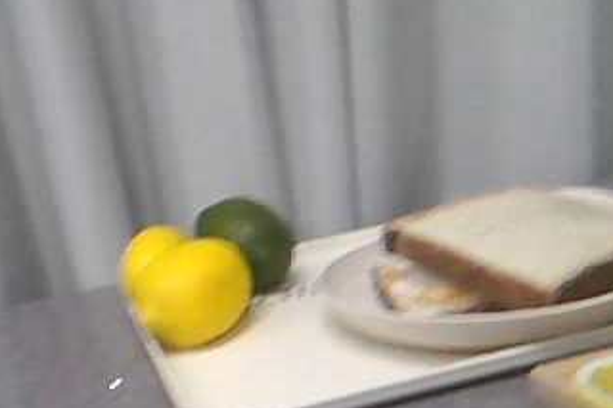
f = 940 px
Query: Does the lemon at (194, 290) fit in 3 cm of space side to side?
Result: nope
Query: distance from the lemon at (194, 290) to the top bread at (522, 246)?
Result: approximately 18.3 cm
